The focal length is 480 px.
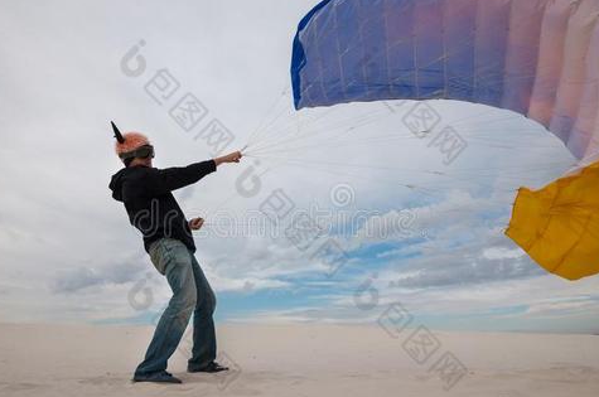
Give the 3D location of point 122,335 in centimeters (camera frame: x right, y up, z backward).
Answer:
(-487, -379, -1304)

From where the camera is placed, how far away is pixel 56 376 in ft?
17.5

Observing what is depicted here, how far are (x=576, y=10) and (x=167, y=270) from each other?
5.58 meters

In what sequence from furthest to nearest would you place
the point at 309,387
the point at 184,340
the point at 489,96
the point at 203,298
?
the point at 184,340 > the point at 489,96 > the point at 203,298 > the point at 309,387

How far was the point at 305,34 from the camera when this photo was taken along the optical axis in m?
7.16

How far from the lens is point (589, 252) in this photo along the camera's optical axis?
523 centimetres

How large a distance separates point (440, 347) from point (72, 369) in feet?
23.0

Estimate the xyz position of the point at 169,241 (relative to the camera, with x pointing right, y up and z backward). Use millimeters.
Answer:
(-1405, -465, -5146)

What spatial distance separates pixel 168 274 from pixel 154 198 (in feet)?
2.72

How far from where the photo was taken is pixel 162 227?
5133mm

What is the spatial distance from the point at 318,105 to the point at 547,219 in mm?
3644

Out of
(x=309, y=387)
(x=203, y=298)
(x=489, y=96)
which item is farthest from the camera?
(x=489, y=96)

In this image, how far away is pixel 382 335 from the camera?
1292cm

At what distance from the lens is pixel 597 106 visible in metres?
5.77

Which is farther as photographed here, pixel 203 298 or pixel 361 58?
pixel 361 58

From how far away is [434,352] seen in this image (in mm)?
8113

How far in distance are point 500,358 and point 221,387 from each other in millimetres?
5335

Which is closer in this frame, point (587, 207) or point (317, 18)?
point (587, 207)

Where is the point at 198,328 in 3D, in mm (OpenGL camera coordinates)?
(-1224, -1574, -5750)

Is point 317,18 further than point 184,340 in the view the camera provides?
No

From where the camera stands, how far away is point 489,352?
9.04 meters

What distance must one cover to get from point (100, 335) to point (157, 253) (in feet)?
28.1

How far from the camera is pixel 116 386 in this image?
4.48m
